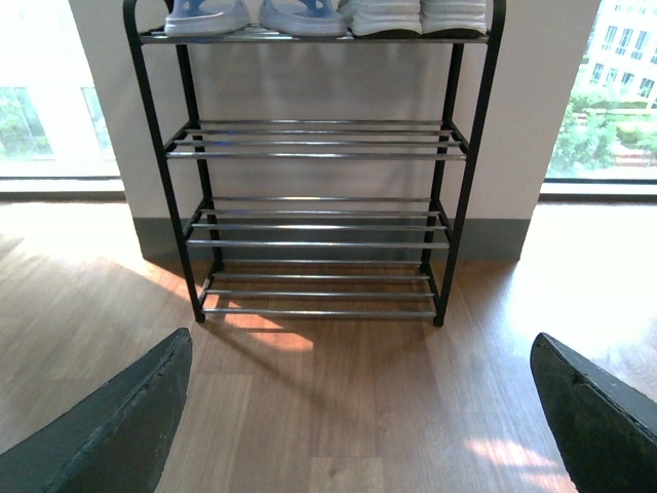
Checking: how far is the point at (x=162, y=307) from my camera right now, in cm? 85.7 cm
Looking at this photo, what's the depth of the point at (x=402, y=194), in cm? 93.2 cm
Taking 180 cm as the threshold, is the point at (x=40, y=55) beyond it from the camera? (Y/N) N
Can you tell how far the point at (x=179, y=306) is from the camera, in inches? 33.9 in
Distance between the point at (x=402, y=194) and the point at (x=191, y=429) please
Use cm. 63.4 cm
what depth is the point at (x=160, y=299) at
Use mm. 878 mm
